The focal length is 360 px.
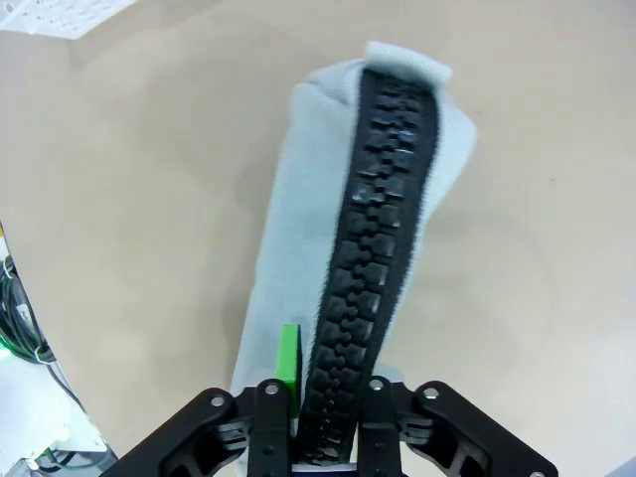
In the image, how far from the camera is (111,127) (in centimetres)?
18.4

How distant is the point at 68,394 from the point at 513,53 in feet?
1.892

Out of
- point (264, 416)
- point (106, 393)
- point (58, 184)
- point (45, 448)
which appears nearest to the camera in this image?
point (264, 416)

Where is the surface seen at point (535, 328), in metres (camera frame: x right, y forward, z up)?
(0.139, 0.200, -0.053)

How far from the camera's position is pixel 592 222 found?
0.182 meters

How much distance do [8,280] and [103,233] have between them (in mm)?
303

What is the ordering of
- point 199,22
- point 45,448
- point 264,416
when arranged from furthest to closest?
point 45,448 > point 199,22 > point 264,416

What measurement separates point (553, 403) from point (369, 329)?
0.229 meters

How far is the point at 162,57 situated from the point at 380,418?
0.673 feet

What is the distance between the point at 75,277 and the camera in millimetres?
209

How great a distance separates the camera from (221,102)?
17.9 cm

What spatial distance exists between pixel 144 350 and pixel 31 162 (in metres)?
0.156

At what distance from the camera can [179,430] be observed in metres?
0.084

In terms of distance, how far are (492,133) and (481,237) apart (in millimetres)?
58

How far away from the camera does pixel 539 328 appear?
0.200 meters

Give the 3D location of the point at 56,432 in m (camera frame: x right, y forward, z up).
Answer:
(-0.372, 0.365, -0.264)

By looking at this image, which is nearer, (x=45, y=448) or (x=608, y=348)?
(x=608, y=348)

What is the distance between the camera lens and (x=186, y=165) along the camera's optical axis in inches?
7.40

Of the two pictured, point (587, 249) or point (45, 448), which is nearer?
point (587, 249)

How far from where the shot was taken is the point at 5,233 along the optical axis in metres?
0.206

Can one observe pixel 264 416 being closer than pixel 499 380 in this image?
Yes

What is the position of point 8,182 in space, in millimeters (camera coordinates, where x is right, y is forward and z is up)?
(-232, 196, 48)

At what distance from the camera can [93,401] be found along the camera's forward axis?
0.772 ft
